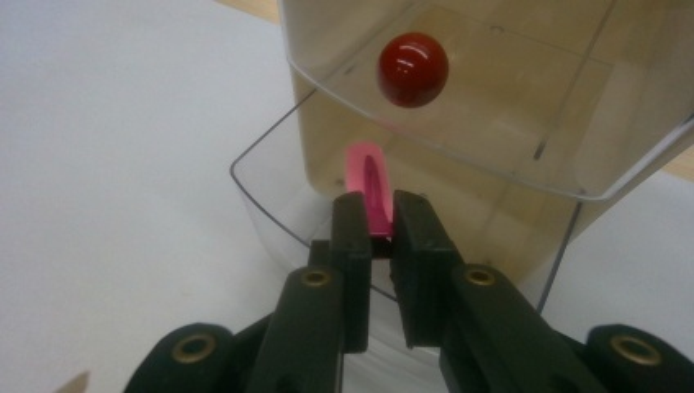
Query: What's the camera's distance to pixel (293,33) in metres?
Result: 0.128 metres
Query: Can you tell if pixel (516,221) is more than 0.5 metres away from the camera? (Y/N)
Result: N
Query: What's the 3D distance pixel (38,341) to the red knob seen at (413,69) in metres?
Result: 0.228 metres
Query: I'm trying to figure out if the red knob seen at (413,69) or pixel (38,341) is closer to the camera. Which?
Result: The red knob seen at (413,69)
